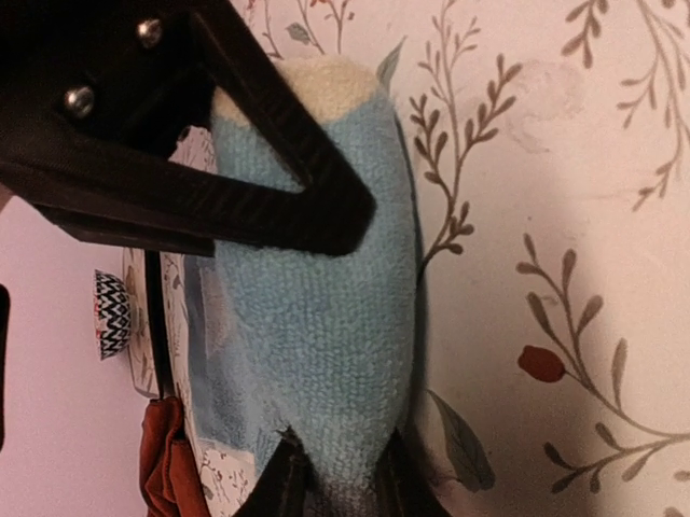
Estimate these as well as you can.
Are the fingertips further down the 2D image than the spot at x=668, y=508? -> no
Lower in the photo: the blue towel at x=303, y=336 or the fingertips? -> the fingertips
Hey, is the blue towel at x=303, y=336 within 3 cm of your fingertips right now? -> no
